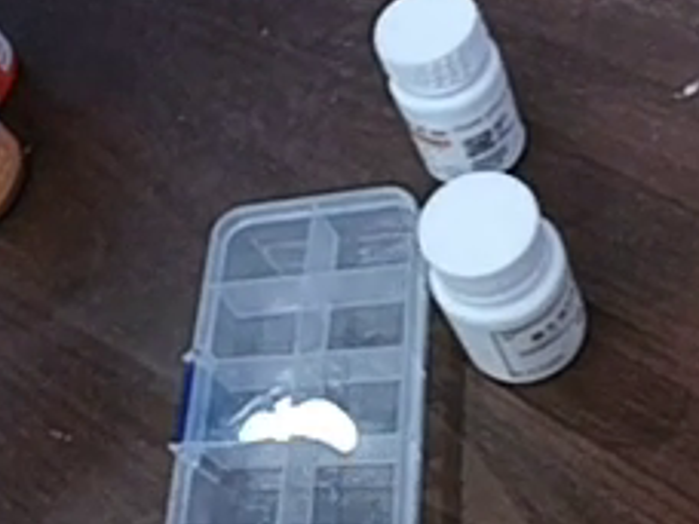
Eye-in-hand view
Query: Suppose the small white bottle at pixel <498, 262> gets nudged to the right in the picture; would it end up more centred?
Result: No
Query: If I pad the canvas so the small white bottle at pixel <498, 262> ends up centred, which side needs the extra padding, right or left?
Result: Right
